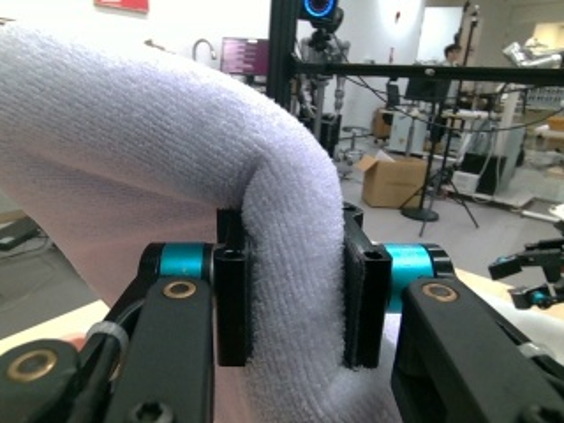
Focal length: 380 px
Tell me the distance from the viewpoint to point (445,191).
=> Approximately 11.2 ft.
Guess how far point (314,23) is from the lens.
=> Looks like 4.5 ft.
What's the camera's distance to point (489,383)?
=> About 0.2 ft from the camera.
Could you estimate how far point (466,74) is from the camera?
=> Around 3.9 ft.
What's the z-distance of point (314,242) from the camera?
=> Looks like 0.3 ft.
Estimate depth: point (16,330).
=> Approximately 4.3 ft.
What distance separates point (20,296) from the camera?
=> 4.9 ft, roughly.
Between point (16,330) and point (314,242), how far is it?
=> Looks like 5.3 ft.
